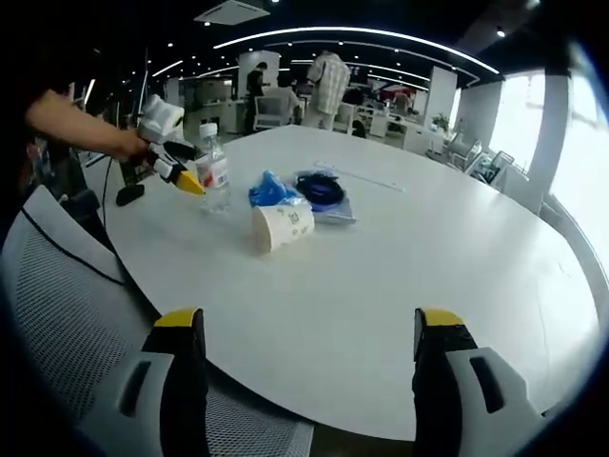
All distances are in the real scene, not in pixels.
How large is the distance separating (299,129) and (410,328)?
111.8 centimetres

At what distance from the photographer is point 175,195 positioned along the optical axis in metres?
0.426

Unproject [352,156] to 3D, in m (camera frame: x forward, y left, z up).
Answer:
(0.741, -0.176, 0.269)

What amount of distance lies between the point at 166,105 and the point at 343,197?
1.318ft

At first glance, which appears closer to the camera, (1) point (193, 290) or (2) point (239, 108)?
(1) point (193, 290)

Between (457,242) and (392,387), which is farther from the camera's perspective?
(457,242)

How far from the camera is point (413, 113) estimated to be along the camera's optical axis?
4342 mm

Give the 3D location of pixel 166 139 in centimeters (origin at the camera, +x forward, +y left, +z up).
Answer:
(26.2, 24.2, 14.8)

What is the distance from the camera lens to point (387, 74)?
4215 millimetres

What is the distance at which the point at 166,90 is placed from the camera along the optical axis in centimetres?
364.4

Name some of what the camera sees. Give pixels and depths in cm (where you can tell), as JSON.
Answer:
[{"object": "bottle", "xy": [211, 171], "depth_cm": 31.1}, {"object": "flat clear sleeve", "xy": [336, 210]}, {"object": "white tabletop", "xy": [400, 276], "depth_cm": 28.5}, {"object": "blue bag", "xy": [268, 188], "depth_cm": 41.5}, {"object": "dark blue coil", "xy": [319, 186], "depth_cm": 46.2}, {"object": "paper cup", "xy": [283, 226], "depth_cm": 29.2}]

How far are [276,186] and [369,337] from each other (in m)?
0.315

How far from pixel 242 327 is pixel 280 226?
14.9cm

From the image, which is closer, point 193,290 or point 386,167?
point 193,290

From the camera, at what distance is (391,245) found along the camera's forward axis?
34.4 cm

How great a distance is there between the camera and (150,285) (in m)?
0.225

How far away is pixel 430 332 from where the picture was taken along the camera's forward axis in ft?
0.245

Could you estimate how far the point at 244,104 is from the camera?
12.138 feet
